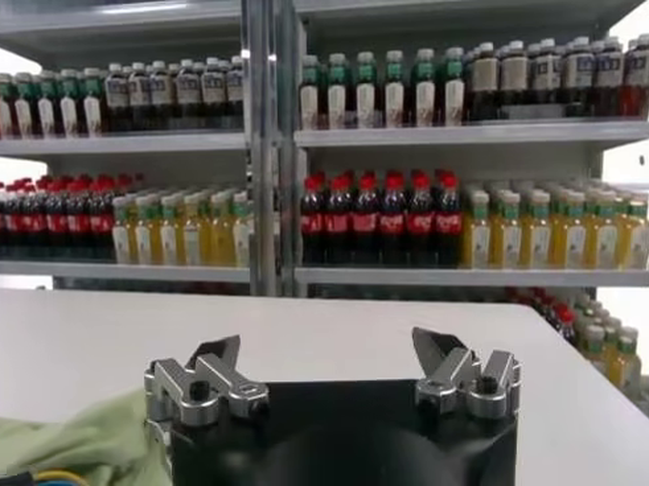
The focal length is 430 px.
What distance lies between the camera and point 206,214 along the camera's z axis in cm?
120.8

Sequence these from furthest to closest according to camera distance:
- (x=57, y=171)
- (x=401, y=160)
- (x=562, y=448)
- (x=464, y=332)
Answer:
(x=57, y=171)
(x=401, y=160)
(x=464, y=332)
(x=562, y=448)

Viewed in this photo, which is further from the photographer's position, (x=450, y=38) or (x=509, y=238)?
(x=450, y=38)

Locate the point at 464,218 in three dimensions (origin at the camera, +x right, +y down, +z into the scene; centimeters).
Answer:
(35.5, -6.2, 110.1)

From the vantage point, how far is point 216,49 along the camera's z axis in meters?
1.360

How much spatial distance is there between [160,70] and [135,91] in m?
0.092

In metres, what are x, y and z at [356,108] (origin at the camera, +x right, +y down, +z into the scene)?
(0.083, -0.351, 1.136)

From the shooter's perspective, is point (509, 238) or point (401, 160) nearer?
point (509, 238)

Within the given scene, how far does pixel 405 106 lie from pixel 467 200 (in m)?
0.289

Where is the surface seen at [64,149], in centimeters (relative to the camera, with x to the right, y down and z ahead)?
(-75.0, -26.8, 122.8)

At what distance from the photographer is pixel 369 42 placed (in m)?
1.321

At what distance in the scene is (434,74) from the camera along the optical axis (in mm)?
1083

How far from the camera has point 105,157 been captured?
4.913 feet

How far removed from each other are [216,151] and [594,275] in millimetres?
1150

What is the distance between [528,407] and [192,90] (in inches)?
43.33

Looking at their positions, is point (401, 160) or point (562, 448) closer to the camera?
point (562, 448)

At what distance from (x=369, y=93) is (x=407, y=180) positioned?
356 millimetres

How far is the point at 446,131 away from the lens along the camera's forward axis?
1050mm

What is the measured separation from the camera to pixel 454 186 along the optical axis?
107.9 cm

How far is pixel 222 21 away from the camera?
1.149 metres

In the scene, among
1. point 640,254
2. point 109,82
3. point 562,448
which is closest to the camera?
point 562,448

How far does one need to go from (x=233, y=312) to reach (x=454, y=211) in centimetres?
66.6

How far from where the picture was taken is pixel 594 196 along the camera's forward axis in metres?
1.035
